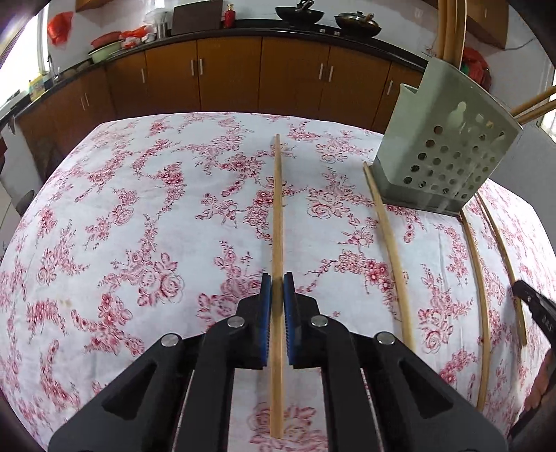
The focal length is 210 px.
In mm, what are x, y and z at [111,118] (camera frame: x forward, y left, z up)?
(1090, 1247, 803)

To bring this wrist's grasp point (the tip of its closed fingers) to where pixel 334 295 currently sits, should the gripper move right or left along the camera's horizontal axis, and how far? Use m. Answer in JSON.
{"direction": "right", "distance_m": 0.036}

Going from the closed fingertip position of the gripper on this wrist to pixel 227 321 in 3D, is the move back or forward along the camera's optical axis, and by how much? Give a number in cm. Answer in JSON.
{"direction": "back", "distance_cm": 5.4}

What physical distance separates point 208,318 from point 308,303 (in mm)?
60

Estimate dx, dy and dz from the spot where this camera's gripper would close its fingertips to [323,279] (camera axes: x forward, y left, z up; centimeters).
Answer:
(0.3, -3.0, 0.0)

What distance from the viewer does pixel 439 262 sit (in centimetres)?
14.7

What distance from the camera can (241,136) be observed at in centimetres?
22.5

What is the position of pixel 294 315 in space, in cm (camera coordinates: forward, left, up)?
(8.3, -0.7, -3.7)

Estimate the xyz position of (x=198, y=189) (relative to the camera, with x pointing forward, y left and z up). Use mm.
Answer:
(173, 68, 31)

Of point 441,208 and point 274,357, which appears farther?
point 441,208

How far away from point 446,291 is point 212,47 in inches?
54.15

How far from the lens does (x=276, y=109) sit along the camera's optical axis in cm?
118.6

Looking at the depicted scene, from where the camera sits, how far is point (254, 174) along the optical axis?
189 millimetres

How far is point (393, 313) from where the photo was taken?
0.396ft

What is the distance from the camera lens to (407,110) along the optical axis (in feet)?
0.427

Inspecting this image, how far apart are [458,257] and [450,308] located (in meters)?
0.061

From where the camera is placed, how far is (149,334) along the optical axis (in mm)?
98

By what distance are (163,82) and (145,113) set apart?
0.293 metres

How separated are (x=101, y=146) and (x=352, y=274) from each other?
344 mm

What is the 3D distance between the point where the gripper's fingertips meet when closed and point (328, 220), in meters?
0.066

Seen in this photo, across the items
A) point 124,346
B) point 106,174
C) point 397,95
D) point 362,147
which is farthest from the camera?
point 397,95

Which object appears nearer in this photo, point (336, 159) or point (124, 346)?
point (124, 346)

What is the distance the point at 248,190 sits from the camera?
17.7 cm

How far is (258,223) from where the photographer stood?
156 mm

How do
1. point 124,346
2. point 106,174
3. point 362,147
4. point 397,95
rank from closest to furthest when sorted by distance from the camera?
point 124,346, point 106,174, point 362,147, point 397,95

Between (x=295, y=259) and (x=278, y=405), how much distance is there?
93 millimetres
